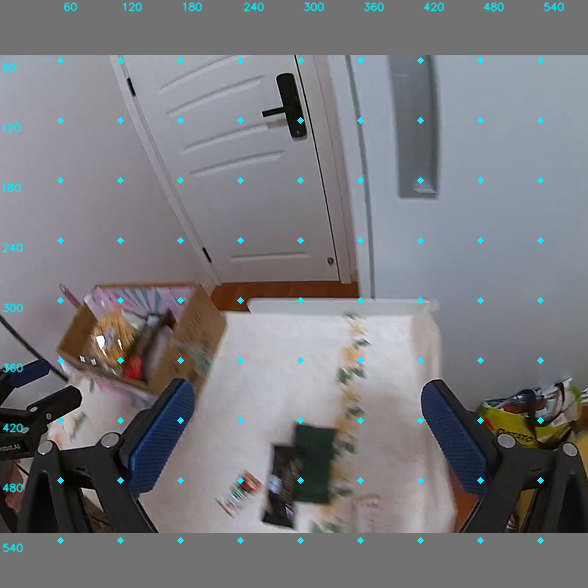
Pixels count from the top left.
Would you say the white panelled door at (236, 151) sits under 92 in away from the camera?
Yes.
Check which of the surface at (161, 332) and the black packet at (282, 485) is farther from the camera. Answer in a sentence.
The surface at (161, 332) is more distant.
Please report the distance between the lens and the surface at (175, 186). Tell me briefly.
Roughly 48.0 in.
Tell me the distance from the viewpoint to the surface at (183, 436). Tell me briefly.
Looks like 11.7 in.
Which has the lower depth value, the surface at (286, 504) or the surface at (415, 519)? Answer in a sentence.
The surface at (415, 519) is closer to the camera.
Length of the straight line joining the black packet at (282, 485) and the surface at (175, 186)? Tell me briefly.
Around 54.3 in.
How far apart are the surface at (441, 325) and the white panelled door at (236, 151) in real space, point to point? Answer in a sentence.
The distance is about 40.8 in.
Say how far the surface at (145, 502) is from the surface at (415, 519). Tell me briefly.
approx 12.7 in
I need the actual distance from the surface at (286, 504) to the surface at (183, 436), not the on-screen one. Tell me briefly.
Around 6.3 in, point to point.
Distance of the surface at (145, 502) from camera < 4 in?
No.
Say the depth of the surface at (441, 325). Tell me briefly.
Roughly 15.6 in from the viewpoint.
